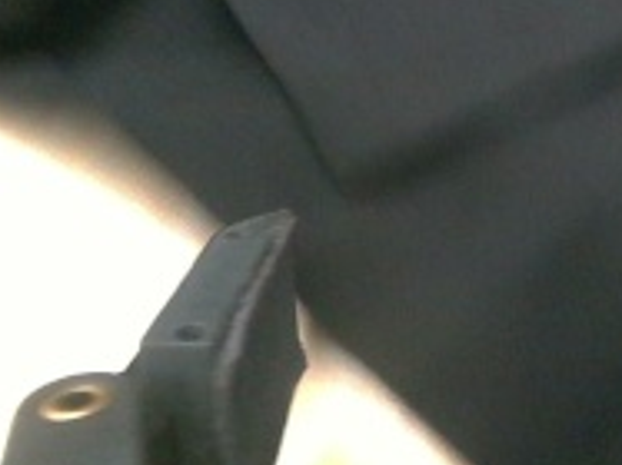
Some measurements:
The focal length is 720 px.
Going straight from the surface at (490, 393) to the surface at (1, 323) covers 8.4 cm.
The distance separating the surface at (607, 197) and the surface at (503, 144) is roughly 2.1 cm.
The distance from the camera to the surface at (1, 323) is 13.3 cm.
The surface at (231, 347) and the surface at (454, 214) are 6.2 cm apart.
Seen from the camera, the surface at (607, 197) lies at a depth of 12.5 cm.
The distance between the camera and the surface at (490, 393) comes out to 10.5 cm.
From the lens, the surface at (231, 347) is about 7.4 cm away.
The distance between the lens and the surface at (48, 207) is 14.1 cm.
